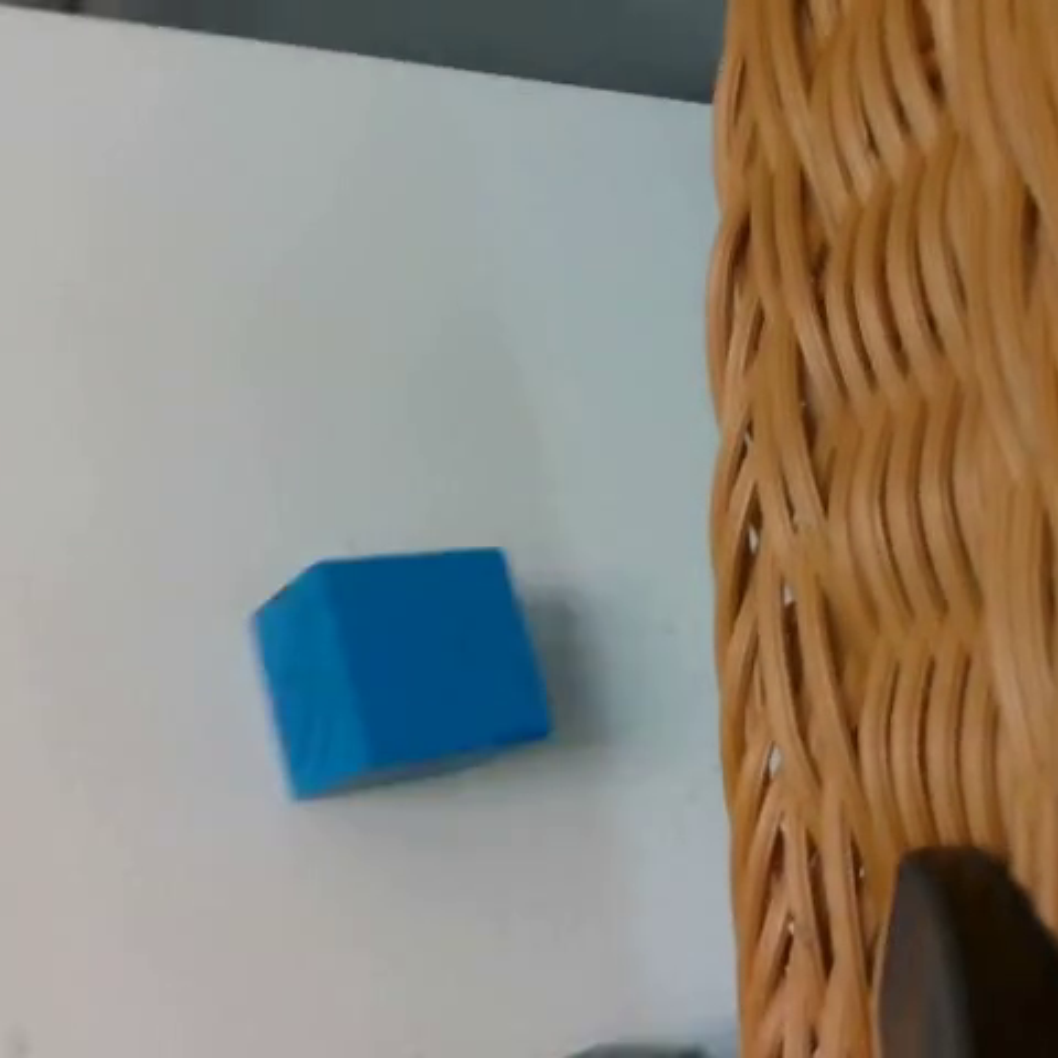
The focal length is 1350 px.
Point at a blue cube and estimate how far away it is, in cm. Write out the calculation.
Position in the image: (402, 671)
Endpoints: (267, 691), (530, 633)
Apparent size = √((530 − 267)² + (691 − 633)²) = 269 px
Real size ≈ 6.9 cm
Depth = focal length × real size ÷ apparent size = 1350 × 6.9 ÷ 269 = 34.6 cm
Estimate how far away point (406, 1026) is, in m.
0.341
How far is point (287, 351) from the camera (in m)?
0.395
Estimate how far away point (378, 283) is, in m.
0.421
